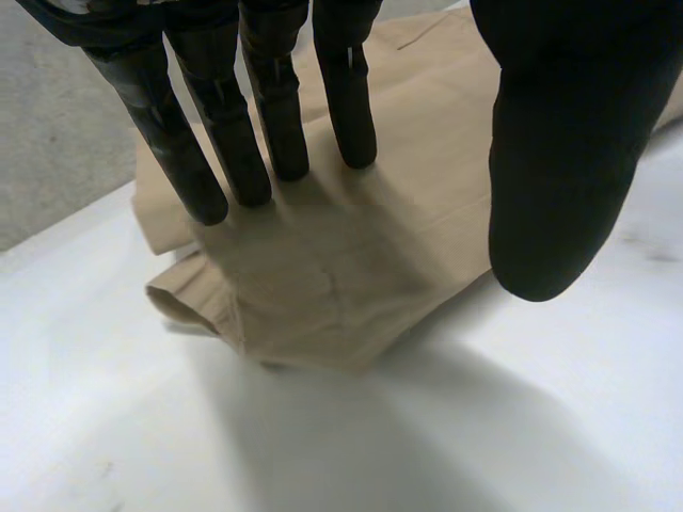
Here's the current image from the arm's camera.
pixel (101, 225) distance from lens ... 50 cm
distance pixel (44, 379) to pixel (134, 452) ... 12 cm
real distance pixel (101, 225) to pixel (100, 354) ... 30 cm
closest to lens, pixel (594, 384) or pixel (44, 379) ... pixel (594, 384)
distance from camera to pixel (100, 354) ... 25 cm
